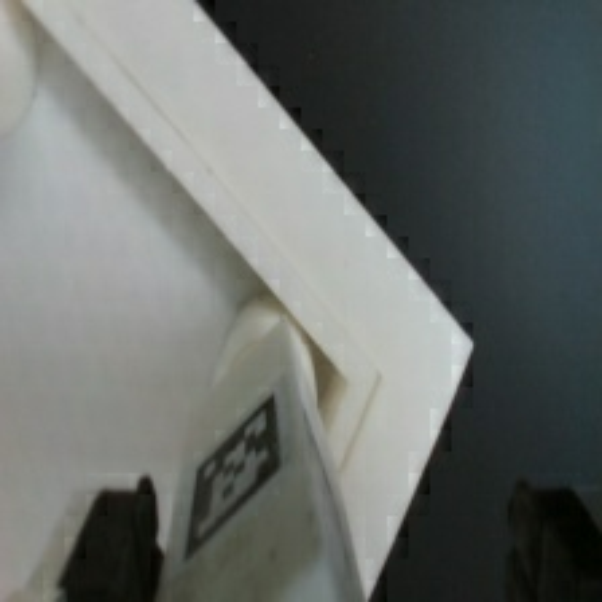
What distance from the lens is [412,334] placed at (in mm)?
130

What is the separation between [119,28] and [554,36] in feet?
0.477

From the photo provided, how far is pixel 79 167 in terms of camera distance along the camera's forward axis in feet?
0.492

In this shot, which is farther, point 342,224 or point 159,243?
point 159,243

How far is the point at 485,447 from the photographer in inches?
6.43

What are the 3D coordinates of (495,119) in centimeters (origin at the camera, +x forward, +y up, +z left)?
(15.4, 3.6, -6.9)

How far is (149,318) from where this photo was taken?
0.155m

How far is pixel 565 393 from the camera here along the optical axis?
6.38 inches

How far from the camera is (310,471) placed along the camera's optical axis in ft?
0.253

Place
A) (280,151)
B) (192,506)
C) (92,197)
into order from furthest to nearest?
(92,197), (280,151), (192,506)

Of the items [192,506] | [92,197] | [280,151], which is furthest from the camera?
[92,197]

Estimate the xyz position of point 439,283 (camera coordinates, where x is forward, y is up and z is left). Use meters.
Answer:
(0.158, 0.003, -0.050)

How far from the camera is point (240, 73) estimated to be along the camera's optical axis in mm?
123

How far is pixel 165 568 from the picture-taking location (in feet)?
0.256

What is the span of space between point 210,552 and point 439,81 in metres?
0.120

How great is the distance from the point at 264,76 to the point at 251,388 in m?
0.071

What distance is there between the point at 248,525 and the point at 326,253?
0.061m

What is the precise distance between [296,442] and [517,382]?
0.370 feet

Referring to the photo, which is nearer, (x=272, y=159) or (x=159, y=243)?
(x=272, y=159)

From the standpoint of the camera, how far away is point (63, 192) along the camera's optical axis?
0.151 m

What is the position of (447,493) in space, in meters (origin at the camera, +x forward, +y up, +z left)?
(0.165, -0.043, -0.055)

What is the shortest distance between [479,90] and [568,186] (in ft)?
0.128

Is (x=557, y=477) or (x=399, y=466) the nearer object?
(x=399, y=466)
